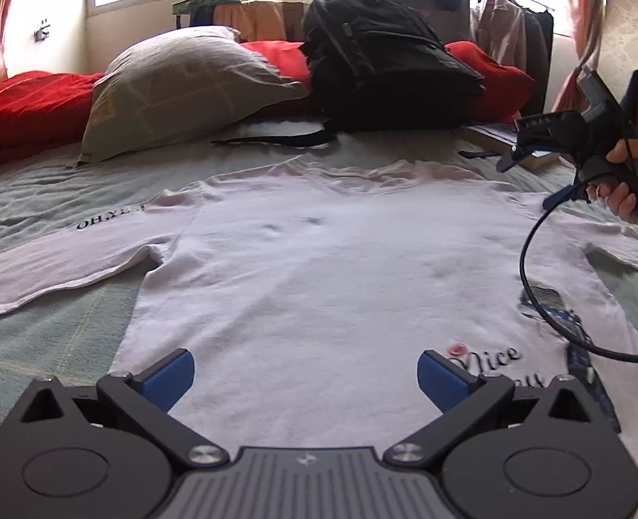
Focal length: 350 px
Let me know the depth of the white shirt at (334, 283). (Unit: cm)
Roughly 26.9 cm
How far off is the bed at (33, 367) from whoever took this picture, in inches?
Roughly 7.0 in
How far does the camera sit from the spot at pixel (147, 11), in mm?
Roughly 1682 mm
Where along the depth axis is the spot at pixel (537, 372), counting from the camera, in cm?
Roughly 20.2 cm
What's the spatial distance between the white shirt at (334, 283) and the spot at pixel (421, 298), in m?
Roughly 0.070 m
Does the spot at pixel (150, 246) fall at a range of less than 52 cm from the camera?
Yes
